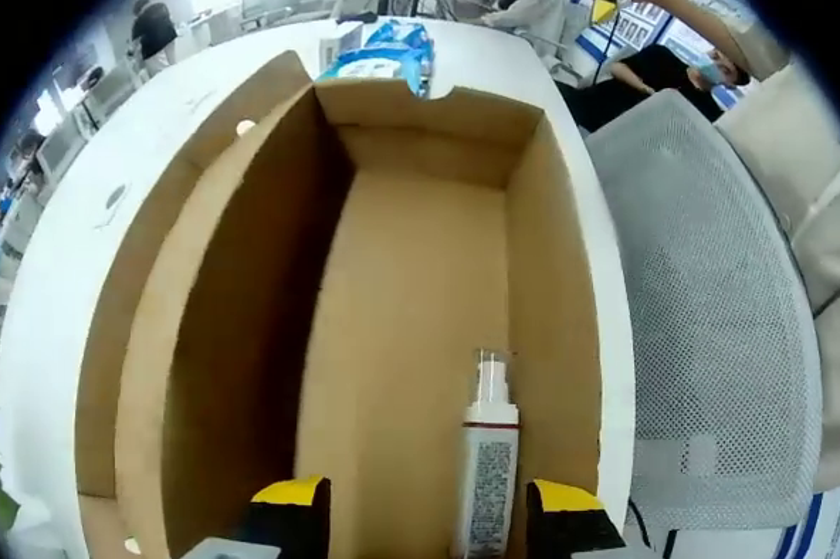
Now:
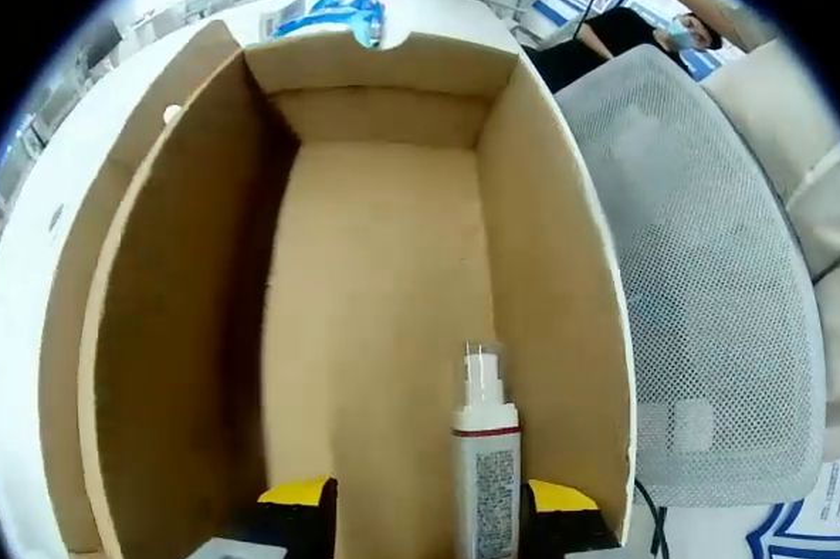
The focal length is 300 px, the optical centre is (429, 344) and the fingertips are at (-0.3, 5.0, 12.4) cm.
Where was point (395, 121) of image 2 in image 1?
[437, 159]
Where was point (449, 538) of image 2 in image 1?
[448, 520]
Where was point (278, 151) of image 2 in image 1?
[337, 174]
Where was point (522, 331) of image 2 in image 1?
[530, 345]
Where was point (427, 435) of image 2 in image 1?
[440, 428]
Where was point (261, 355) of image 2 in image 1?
[308, 348]
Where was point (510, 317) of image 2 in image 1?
[520, 333]
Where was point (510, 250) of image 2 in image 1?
[525, 278]
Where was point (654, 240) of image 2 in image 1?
[667, 275]
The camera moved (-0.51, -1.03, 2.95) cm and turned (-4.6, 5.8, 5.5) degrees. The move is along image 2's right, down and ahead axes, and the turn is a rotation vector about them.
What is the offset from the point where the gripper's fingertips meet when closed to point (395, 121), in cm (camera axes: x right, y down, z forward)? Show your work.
Match in image 1: (437, 159)
Lens distortion: too large to triangulate
Estimated depth ≈ 15.2 cm
Right of the camera ≈ -2.2 cm
Down from the camera ≈ -14.3 cm
Offset = (right, down, depth) - fingertips = (-2.2, -14.3, 15.2) - (-0.3, 5.0, 12.4) = (-1.9, -19.3, 2.8) cm
Is that point where the fingertips would close? no
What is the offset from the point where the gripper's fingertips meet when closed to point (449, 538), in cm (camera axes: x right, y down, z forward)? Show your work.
Match in image 1: (448, 520)
Lens distortion: too large to triangulate
Estimated depth ≈ 13.5 cm
Right of the camera ≈ 1.0 cm
Down from the camera ≈ 10.3 cm
Offset = (right, down, depth) - fingertips = (1.0, 10.3, 13.5) - (-0.3, 5.0, 12.4) = (1.3, 5.3, 1.1) cm
Is that point where the fingertips would close? no
